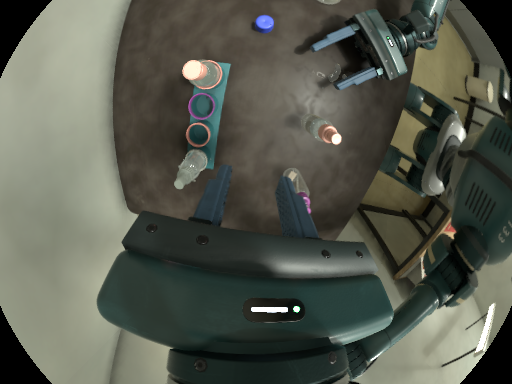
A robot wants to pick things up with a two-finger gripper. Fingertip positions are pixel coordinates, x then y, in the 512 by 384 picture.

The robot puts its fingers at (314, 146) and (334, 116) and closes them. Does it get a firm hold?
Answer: Yes

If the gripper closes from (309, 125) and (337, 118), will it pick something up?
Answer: No

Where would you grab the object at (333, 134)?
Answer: [[323, 112], [326, 150]]

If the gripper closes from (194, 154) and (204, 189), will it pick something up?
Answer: No

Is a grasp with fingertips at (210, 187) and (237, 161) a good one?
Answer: No

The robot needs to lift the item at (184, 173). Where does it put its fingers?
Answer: [[174, 169], [199, 174]]

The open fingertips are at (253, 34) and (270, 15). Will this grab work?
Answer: Yes

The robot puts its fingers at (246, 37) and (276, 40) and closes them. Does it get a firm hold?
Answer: No

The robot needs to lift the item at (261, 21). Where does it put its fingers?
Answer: [[248, 24], [279, 28]]

